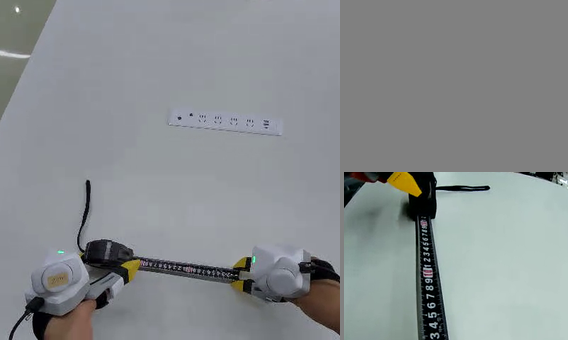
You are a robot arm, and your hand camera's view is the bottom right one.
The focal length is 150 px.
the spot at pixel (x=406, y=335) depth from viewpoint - 12.7 cm
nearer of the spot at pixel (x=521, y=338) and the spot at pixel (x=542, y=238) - the spot at pixel (x=521, y=338)
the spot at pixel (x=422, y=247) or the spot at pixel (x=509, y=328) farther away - the spot at pixel (x=422, y=247)
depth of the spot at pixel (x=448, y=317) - 14.5 cm
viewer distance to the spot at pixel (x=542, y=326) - 14.1 cm
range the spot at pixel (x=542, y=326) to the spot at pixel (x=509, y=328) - 4.4 cm
